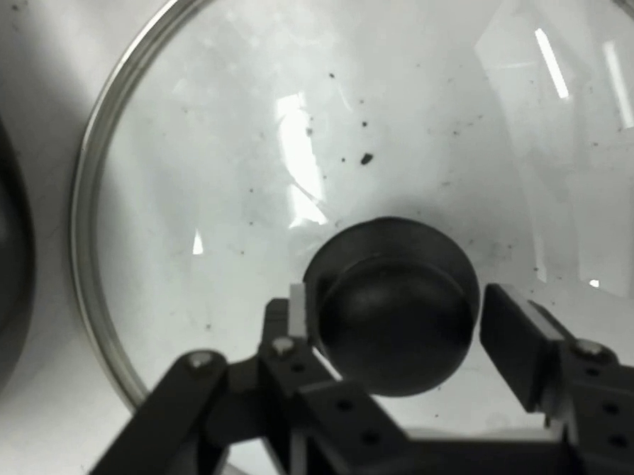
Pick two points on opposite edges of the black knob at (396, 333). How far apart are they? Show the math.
Actual size ≈ 5.8 cm
Edge pixels: (384, 217), (403, 396)
Size in pixels = √((403 − 384)² + (396 − 217)²) = 180 px
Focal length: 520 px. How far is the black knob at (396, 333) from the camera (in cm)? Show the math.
Depth = focal length × actual size ÷ size in pixels = 520 × 5.8 ÷ 180 = 16.8 cm
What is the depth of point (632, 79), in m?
0.178
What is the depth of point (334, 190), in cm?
19.9
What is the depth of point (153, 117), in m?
0.196
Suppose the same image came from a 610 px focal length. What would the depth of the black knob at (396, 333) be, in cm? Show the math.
Depth = focal length × actual size ÷ size in pixels = 610 × 5.8 ÷ 180 = 19.7 cm
